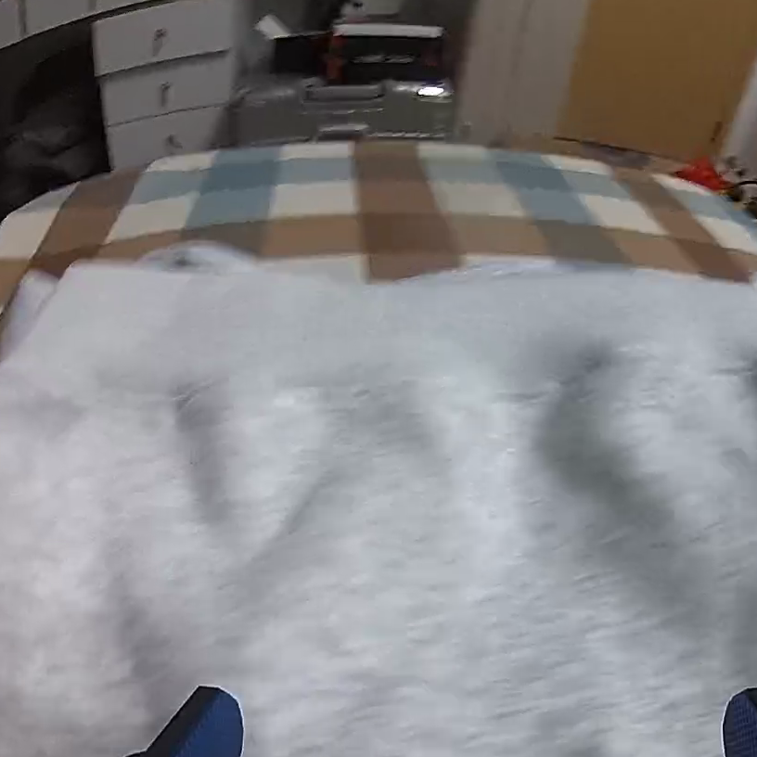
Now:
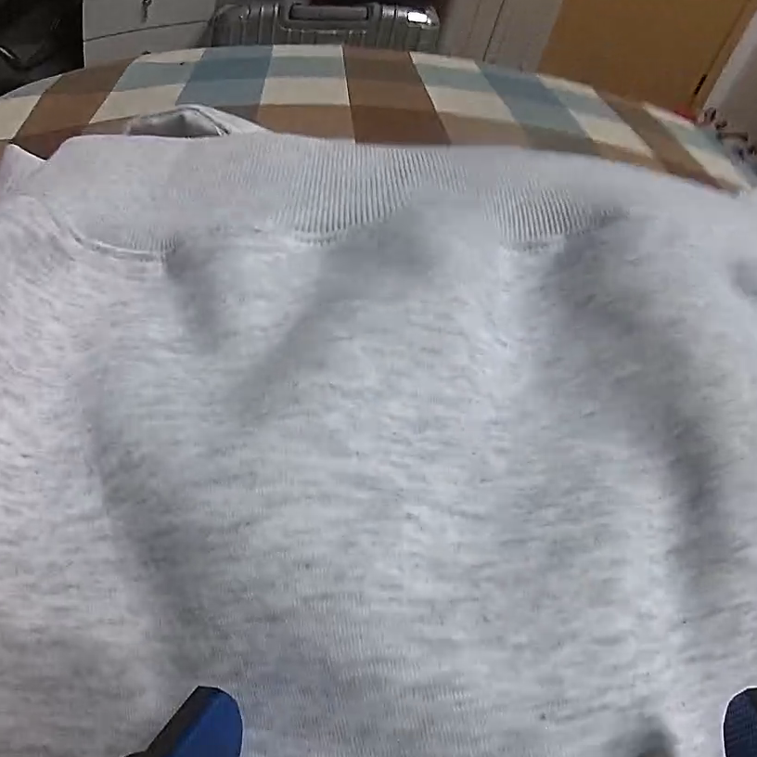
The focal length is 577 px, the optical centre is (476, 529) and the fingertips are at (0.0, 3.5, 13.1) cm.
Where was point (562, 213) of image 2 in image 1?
[558, 356]
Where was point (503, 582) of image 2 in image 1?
[489, 752]
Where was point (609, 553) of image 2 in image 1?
[595, 722]
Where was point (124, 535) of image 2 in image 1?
[153, 706]
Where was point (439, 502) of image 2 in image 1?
[431, 682]
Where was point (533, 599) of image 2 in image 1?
out of view
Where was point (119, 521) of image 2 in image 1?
[148, 692]
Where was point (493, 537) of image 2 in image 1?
[482, 711]
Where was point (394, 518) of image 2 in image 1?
[388, 701]
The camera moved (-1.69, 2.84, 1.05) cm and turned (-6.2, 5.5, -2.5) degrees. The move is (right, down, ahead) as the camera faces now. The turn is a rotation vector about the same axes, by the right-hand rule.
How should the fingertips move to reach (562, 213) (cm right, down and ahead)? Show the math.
Match in image 1: (558, 356)
Lens distortion: too large to triangulate
Estimated depth ≈ 20.0 cm
Right of the camera ≈ 3.4 cm
Down from the camera ≈ -12.4 cm
From the fingertips = (right, down, depth) − fingertips = (3.4, -12.4, 20.0) − (0.0, 3.5, 13.1) = (3.4, -15.9, 6.9) cm
Would closing now pinch that exact spot? no
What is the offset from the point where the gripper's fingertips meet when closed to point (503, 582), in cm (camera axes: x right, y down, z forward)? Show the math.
Match in image 1: (489, 752)
Lens distortion: too large to triangulate
Estimated depth ≈ 12.6 cm
Right of the camera = (x − centre x) × depth ÷ focal length = (503 − 476) × 12.6 ÷ 577 = 0.6 cm
Down from the camera = (y − centre y) × depth ÷ focal length = (582 − 529) × 12.6 ÷ 577 = 1.2 cm
From the fingertips = (right, down, depth) − fingertips = (0.6, 1.2, 12.6) − (0.0, 3.5, 13.1) = (0.6, -2.3, -0.5) cm
Would closing now pinch that exact spot? no
